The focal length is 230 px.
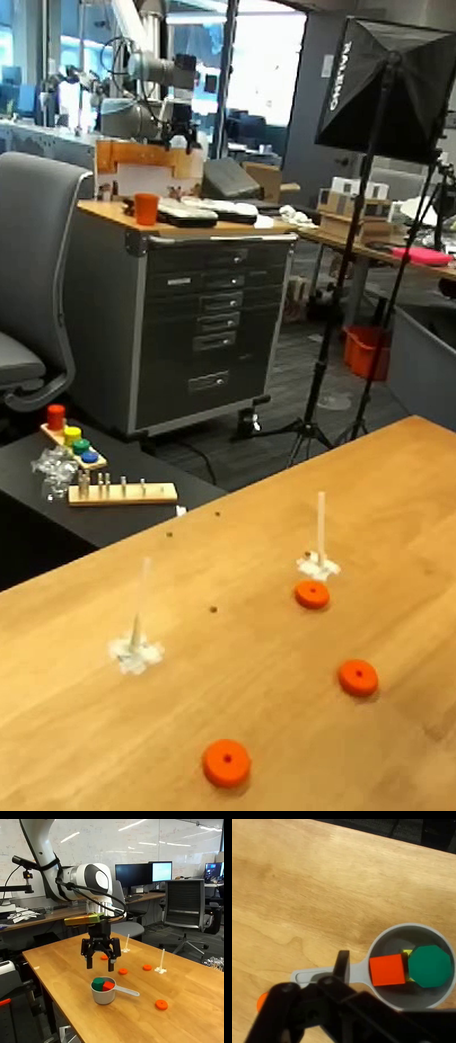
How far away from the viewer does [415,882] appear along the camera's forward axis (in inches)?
10.54

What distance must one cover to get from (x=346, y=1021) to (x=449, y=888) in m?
0.220

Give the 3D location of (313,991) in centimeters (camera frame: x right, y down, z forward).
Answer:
(-1.5, 3.0, 11.5)

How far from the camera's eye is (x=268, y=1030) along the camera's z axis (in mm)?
86

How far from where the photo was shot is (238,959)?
0.336 metres

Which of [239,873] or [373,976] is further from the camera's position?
[239,873]

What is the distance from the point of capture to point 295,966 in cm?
31.1

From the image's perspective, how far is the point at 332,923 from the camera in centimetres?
29.7

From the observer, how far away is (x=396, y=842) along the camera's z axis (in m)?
0.275

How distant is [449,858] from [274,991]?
9.53 inches

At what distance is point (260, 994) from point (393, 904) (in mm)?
215

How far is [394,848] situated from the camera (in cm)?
27.5

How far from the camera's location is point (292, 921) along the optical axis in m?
0.313

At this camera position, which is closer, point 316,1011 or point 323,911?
point 316,1011

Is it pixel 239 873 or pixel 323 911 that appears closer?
pixel 323 911

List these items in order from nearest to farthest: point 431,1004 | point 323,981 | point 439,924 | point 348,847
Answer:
1. point 323,981
2. point 431,1004
3. point 439,924
4. point 348,847

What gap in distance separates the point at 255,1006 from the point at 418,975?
233mm

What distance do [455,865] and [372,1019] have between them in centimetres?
23.7

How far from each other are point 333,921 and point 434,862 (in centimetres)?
14.3

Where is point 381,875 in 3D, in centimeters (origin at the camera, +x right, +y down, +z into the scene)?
(4.7, -6.9, 28.0)

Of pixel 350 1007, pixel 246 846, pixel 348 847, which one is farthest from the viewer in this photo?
pixel 246 846

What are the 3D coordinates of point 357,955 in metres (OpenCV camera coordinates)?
(0.017, 0.030, 0.287)

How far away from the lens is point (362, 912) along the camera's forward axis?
286 millimetres
